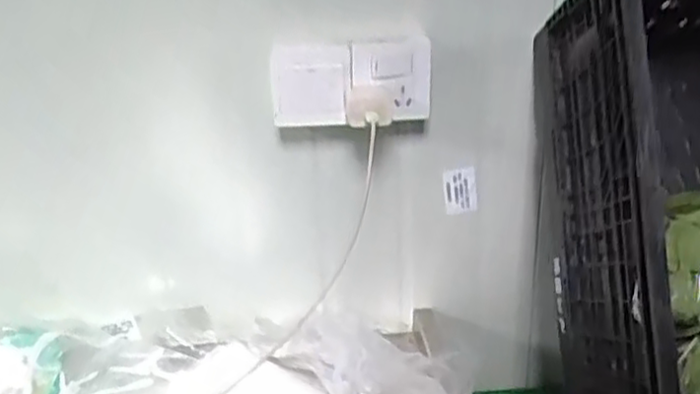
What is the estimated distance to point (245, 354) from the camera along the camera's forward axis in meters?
0.92

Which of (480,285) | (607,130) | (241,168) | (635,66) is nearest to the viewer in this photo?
(635,66)

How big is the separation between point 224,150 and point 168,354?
0.28 m

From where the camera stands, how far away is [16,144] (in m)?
0.87

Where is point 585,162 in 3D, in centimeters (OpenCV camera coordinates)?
(21.6, -3.2, 66.5)

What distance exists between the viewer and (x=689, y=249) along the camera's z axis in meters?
0.59

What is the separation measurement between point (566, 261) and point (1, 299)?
0.69 metres

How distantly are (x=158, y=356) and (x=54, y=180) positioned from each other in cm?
25.4

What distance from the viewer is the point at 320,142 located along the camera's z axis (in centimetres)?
81.6

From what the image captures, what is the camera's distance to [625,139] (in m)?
0.58

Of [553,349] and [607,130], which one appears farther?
[553,349]

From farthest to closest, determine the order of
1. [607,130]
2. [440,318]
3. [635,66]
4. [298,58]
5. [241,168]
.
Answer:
[440,318] > [241,168] > [298,58] > [607,130] > [635,66]

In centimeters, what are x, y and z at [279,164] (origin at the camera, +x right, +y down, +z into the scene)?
(-8.2, -3.7, 84.0)

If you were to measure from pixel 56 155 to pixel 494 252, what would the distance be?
75.5 cm

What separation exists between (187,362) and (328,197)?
272 mm

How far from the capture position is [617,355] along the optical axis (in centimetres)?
65.2

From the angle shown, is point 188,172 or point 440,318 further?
point 440,318

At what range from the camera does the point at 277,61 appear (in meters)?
0.75

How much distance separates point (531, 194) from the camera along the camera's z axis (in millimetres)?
1210

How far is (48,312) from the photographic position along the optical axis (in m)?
0.94

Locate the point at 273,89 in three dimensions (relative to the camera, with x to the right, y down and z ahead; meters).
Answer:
(-0.082, -0.117, 0.781)

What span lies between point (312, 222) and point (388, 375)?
0.699 feet

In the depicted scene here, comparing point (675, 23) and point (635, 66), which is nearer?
point (635, 66)
